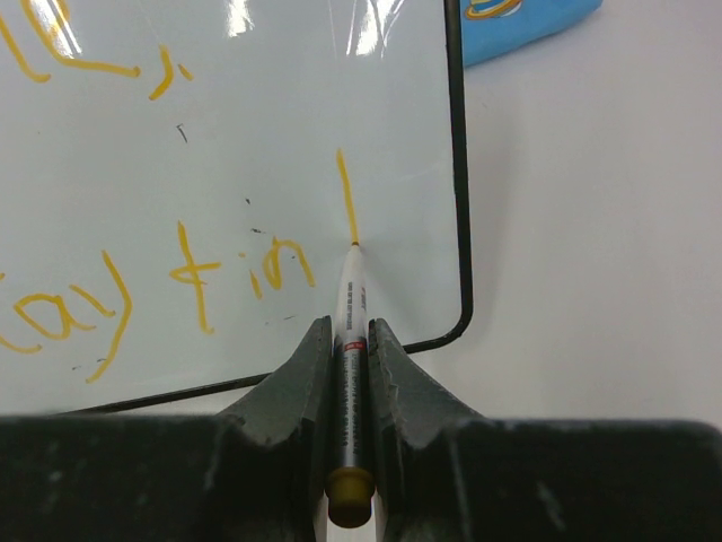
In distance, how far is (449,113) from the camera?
0.192 metres

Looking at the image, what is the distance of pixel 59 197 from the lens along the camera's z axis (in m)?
0.195

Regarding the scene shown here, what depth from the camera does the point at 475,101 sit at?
359 millimetres

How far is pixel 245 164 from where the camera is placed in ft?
0.642

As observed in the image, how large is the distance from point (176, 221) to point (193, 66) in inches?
2.49

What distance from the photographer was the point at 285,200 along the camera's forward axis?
204 mm

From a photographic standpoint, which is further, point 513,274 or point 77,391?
point 513,274

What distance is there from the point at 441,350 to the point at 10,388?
0.226 meters

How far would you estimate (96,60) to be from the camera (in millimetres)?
172

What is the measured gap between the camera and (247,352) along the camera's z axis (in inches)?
9.47

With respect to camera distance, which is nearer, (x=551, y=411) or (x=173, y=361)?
(x=173, y=361)

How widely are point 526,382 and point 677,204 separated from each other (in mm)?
165

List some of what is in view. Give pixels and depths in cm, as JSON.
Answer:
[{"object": "whiteboard", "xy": [253, 136], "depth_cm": 19.0}, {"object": "fresh vertical stroke", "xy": [346, 192], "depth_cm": 20.5}, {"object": "orange marker", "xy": [351, 282], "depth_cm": 17.0}]

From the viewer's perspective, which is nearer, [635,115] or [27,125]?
[27,125]

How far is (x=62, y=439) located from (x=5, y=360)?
0.252 meters

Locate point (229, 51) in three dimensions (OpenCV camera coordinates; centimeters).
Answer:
(-4.7, -7.9, 17.5)

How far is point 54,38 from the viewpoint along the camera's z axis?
168 mm

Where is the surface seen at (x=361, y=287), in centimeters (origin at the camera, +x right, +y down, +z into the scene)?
(0.0, 0.6, 16.9)
